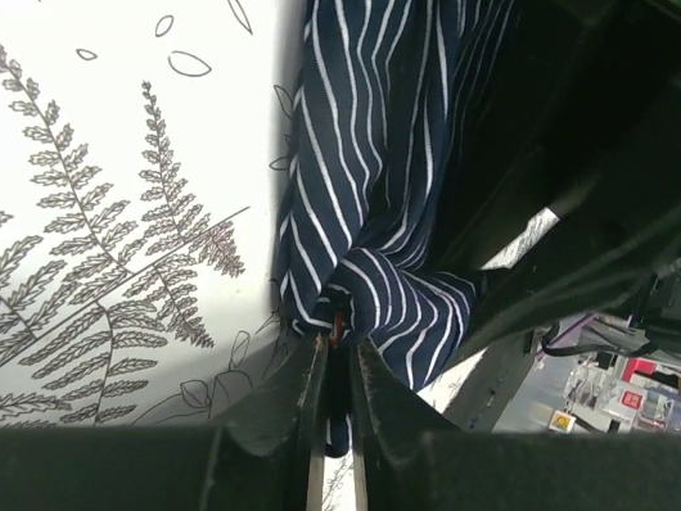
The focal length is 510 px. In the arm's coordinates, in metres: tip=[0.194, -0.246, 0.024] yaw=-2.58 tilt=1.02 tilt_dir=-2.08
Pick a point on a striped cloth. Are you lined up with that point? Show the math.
Striped cloth: at (401, 40)
Where the gripper would land if lowered vertically: (308, 329)
Offset right in the picture ≈ 0.025 m
Offset up in the picture ≈ 0.080 m
Picture right, in the arm's axes = (cos(yaw), sin(yaw)) = (cos(-2.58), sin(-2.58)) = (-0.846, -0.533)
Picture up, in the arm's axes = (-sin(yaw), cos(yaw)) = (0.533, -0.846)
Move = offset right × picture right + offset up × picture up = 0.025 × (-0.846, -0.533) + 0.080 × (0.533, -0.846) = (0.021, -0.081) m
Goal = tip + move = (0.194, -0.246) + (0.021, -0.081) = (0.215, -0.327) m
Distance to move = √(0.021² + (-0.081)²) = 0.084 m
Lined up (within 0.02 m)? 0.084 ≥ 0.02, so no
